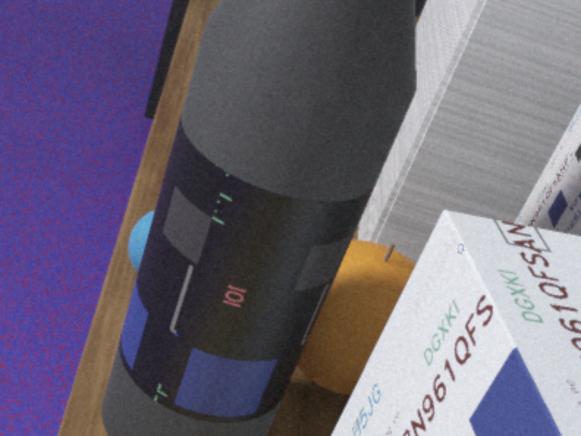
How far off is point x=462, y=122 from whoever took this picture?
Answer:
51.1cm.
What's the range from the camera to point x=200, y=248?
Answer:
32.4cm.
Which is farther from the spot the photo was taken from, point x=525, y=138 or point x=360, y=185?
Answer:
Point x=525, y=138.
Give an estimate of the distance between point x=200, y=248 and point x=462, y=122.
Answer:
23.4cm.
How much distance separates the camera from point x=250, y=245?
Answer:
31.7cm.
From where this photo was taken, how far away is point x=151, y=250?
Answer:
34.7cm.
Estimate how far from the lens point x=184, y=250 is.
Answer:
32.9cm.
